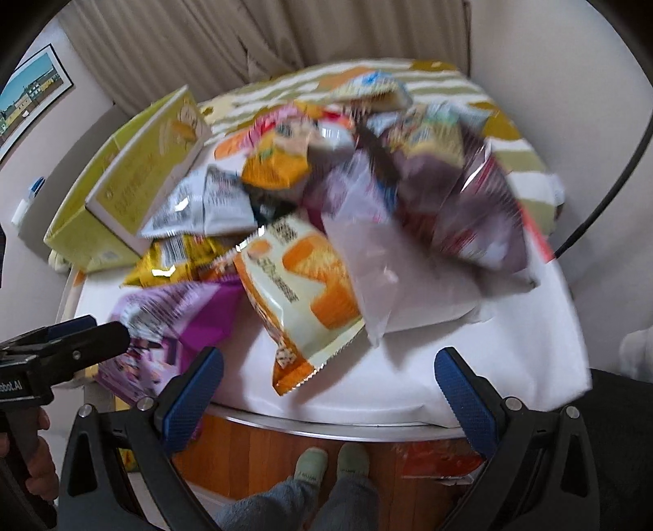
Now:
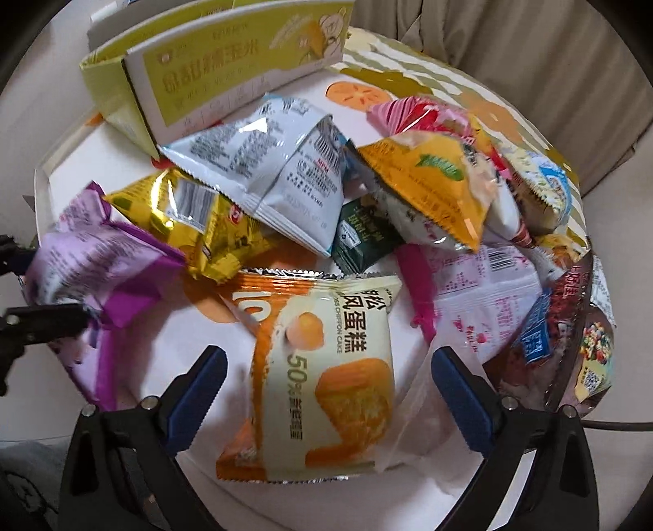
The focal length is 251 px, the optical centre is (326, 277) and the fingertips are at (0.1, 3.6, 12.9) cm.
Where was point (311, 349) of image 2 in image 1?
[266, 251]
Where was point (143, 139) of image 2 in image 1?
[123, 252]
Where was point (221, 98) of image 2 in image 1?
[155, 201]
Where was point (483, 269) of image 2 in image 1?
[343, 181]
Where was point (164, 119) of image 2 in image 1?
[129, 231]
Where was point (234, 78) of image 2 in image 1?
[155, 186]
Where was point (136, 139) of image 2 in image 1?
[118, 259]
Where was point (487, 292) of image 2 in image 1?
[356, 190]
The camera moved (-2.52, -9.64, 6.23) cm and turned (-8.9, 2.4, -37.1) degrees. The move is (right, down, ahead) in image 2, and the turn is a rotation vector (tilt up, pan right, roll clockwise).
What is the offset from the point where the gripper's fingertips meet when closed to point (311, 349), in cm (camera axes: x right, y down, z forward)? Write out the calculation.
Same point in image 1: (266, 251)
Lens distortion: small
Corrected for the turn = (266, 251) rotated by (8.9, -2.4, 37.1) degrees = (295, 177)
Disparity in y = 177 - 349 = -172 px
Pixels from centre = 177 - 277 = -100 px
Depth = (focal length × move down - pixels from centre × move ahead) / disparity = (251 × (-9.64) - (-100) × 6.23) / (-172) = (-2419.64 - (-623)) / (-172) = -1796.64 / (-172) = 10.4 cm
Right of the camera = (x - centre x) × depth / focal length = (311 - 326) × 10.4 / 251 = -0.6 cm
Down from the camera = (y - centre y) × depth / focal length = (349 - 277) × 10.4 / 251 = 3.0 cm
From the fingertips = (right, down, depth) - fingertips = (-0.6, 3.0, 10.4) - (0.1, 3.6, 12.9) = (-0.7, -0.6, -2.5) cm
If I closed now, would that point be between the fingertips? maybe
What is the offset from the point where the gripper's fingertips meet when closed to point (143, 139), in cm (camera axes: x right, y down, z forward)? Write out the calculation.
Same point in image 1: (123, 252)
Lens distortion: too large to triangulate
Depth ≈ 14.6 cm
Right of the camera ≈ -15.6 cm
Down from the camera ≈ -11.9 cm
From the fingertips = (right, down, depth) - fingertips = (-15.6, -11.9, 14.6) - (0.1, 3.6, 12.9) = (-15.7, -15.5, 1.7) cm
If I closed now, would that point be between the fingertips? no
